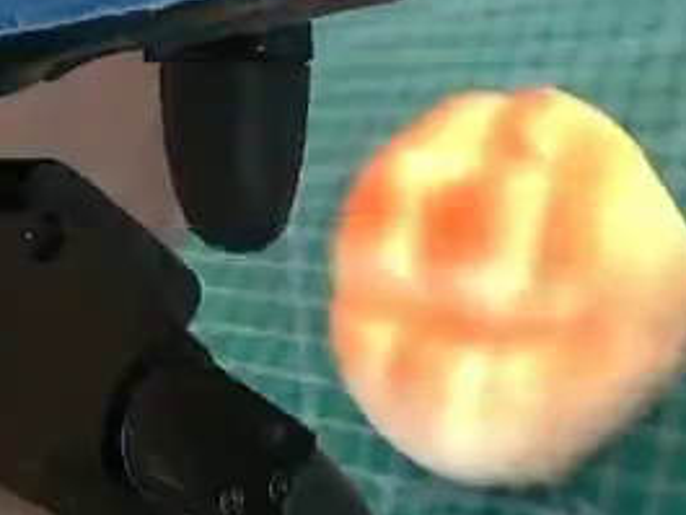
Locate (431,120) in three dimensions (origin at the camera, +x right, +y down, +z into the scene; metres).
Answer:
(0.019, -0.029, 0.211)

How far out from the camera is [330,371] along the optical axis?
0.827 feet

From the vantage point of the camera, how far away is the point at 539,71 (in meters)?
0.26

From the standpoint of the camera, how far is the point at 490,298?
18.6 cm

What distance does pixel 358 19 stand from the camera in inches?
12.24

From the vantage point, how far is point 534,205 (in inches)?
7.32

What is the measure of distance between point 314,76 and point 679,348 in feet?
0.51

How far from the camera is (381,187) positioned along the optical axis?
0.677 feet

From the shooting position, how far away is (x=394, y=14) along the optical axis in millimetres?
304

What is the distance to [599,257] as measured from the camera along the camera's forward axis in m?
0.18

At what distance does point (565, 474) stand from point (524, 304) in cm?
4.4

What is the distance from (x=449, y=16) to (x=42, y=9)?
0.794 ft

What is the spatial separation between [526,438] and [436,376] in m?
0.02

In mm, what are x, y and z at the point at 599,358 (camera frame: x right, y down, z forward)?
(47, 18, 183)

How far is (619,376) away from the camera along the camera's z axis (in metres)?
0.19

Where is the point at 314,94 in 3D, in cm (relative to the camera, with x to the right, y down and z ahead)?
(-0.8, -4.9, 30.5)
